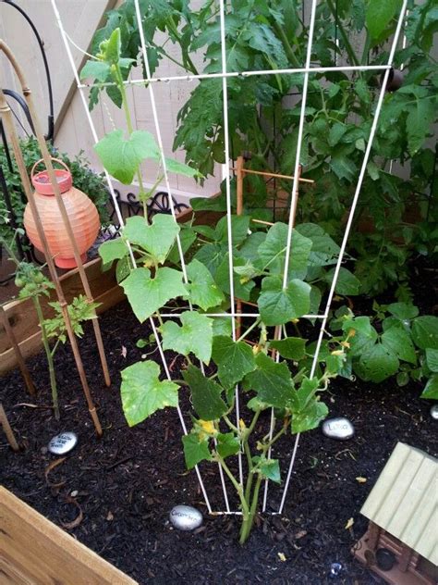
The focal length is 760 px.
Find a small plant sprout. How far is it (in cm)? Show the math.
Pixel: (54, 325)
Edges: (39, 267), (57, 419)
Size in the image = √((57 − 39)² + (419 − 267)²) = 153 px
Physical size ≈ 34.4 cm
Distance = focal length × physical size ÷ size in the image = 760 × 34.4 ÷ 153 = 170.9 cm
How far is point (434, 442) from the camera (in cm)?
170.4
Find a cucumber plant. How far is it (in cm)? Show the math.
Pixel: (215, 332)
Edges: (108, 40), (278, 480)
Size in the image = √((278 − 108)² + (480 − 40)²) = 472 px
Physical size ≈ 81.0 cm
Distance = focal length × physical size ÷ size in the image = 760 × 81.0 ÷ 472 = 130.4 cm
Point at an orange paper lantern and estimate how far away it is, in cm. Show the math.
Pixel: (54, 219)
Edges: (42, 159), (76, 265)
Size in the image = √((76 − 42)² + (265 − 159)²) = 111 px
Physical size ≈ 28.8 cm
Distance = focal length × physical size ÷ size in the image = 760 × 28.8 ÷ 111 = 197.2 cm
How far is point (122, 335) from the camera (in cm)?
203.8
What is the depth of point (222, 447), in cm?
141.3
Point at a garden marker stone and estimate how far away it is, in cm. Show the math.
Pixel: (338, 429)
Edges: (322, 426), (354, 430)
Size in the image = √((354 − 322)² + (430 − 426)²) = 32 px
Physical size ≈ 7.2 cm
Distance = focal length × physical size ÷ size in the image = 760 × 7.2 ÷ 32 = 171.0 cm
